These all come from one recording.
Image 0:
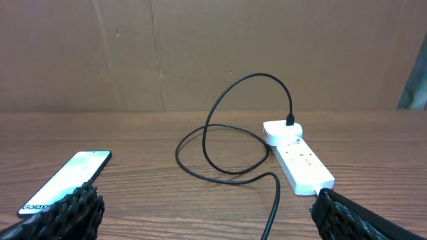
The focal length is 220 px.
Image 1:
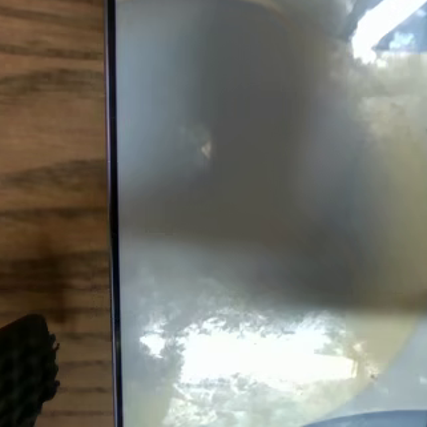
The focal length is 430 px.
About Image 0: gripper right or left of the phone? right
